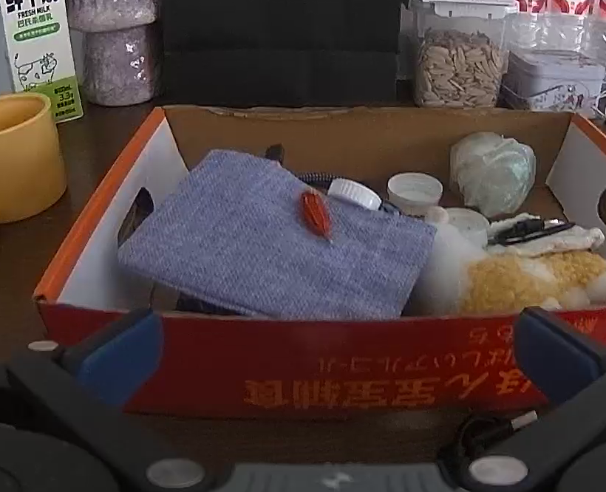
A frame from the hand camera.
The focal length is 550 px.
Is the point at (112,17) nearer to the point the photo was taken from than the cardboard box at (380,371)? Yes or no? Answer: no
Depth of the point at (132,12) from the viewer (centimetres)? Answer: approximately 53.9cm
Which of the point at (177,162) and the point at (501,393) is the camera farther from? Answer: the point at (177,162)
